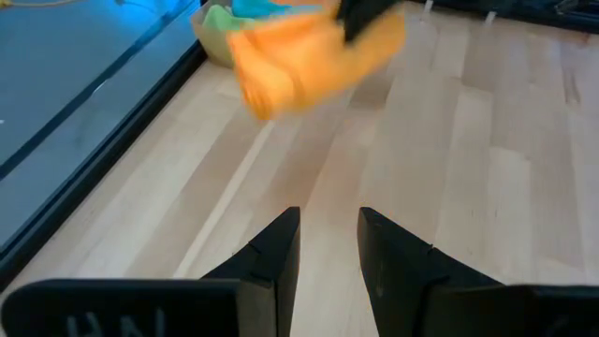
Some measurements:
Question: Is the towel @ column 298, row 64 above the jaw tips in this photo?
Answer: yes

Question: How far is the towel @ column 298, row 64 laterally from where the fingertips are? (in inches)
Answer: 0.5 to the left

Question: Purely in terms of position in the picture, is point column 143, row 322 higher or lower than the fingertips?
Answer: lower

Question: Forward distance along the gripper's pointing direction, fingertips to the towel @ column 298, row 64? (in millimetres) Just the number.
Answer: 158

